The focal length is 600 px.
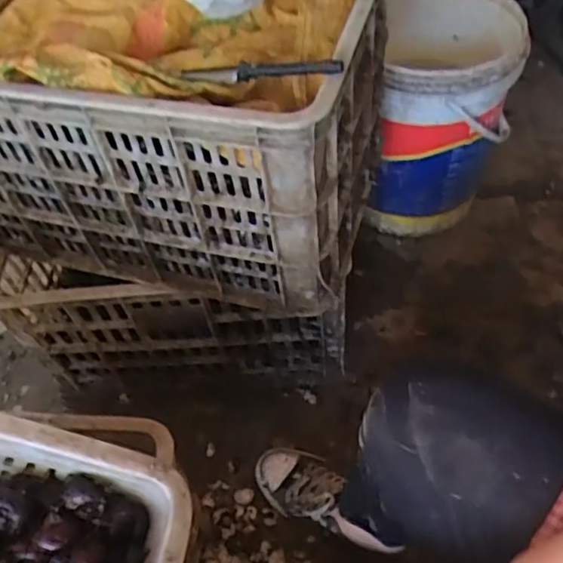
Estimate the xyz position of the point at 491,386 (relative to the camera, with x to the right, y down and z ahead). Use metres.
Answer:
(0.176, 0.087, 0.504)

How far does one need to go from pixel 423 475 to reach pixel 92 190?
0.443 meters

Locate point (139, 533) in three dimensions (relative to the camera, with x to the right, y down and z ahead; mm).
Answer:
(-122, 218, 520)

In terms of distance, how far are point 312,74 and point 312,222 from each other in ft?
0.463

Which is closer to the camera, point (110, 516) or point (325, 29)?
point (110, 516)

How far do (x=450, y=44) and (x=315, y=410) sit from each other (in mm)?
779

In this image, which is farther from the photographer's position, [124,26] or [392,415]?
[124,26]

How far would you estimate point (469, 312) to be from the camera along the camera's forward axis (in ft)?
3.559

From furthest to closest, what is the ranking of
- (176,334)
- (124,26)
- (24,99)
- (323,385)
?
(323,385) > (176,334) > (124,26) > (24,99)

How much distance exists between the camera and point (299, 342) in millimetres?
896

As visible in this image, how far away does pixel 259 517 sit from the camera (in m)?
0.882

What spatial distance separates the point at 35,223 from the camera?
746mm

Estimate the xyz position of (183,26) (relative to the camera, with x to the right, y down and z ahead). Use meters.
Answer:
(-0.100, -0.260, 0.615)

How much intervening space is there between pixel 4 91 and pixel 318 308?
0.400 meters

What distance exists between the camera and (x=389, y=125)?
0.989 m

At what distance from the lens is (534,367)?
100.1 cm

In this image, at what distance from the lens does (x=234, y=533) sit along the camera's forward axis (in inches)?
34.11

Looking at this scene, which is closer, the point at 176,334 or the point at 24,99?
the point at 24,99

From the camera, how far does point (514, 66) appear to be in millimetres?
913

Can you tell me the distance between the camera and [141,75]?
1.766 ft

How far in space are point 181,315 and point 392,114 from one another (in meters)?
0.469

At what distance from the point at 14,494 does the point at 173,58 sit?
41.1cm

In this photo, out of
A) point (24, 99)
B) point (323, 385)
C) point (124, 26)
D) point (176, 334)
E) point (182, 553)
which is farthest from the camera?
point (323, 385)
